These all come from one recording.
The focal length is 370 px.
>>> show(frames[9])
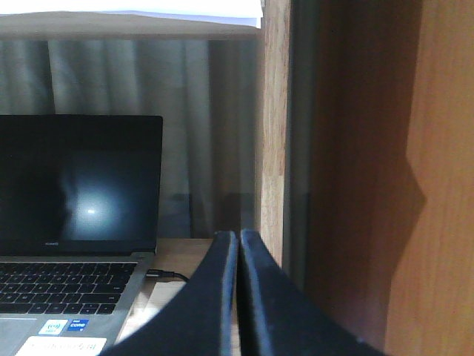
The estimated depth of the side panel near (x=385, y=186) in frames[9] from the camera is 45.2 cm.
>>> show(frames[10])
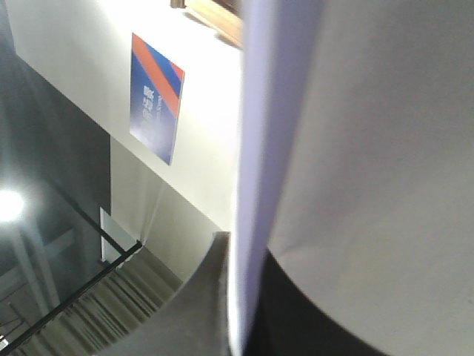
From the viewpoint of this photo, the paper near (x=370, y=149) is 25.3 cm away.
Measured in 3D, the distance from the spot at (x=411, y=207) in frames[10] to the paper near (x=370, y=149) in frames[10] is 5.8 cm.
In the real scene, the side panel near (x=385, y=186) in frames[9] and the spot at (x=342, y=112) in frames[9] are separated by 17.2 cm, point to point.
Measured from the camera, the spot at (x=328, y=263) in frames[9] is 67.5 cm away.
